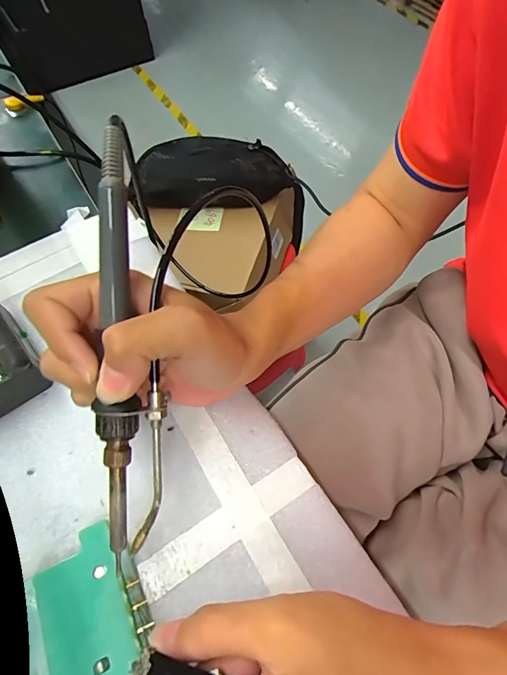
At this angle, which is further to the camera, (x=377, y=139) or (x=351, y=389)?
(x=377, y=139)

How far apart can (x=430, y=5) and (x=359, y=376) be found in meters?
2.486

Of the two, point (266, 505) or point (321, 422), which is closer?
point (266, 505)

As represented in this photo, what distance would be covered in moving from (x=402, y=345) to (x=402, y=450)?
98mm

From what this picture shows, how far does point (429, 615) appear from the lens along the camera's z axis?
0.300 meters

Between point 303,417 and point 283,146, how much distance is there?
1.731m

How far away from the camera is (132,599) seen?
194 mm

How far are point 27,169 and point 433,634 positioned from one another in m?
0.464

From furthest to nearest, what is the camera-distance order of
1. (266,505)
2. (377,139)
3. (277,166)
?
(377,139) > (277,166) > (266,505)

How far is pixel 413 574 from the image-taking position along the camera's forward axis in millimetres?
313

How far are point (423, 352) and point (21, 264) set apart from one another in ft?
1.164

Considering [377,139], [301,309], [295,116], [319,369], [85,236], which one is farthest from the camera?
[377,139]

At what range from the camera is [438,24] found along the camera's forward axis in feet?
0.835

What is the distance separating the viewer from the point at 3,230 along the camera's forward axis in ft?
1.156

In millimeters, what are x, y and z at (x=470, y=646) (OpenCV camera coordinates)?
(83, 119, 149)

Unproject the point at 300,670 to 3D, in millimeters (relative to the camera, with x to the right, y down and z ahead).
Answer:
(17, 120, 140)

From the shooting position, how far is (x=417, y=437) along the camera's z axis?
13.49 inches

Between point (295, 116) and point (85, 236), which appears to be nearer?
point (85, 236)

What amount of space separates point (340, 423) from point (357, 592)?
15.0 centimetres

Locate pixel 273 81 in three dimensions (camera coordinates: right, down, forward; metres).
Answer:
(0.091, -1.200, 1.820)

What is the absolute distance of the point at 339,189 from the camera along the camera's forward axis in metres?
1.979

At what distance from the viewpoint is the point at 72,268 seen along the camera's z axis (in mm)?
302

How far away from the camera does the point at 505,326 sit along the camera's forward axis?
28.1 cm
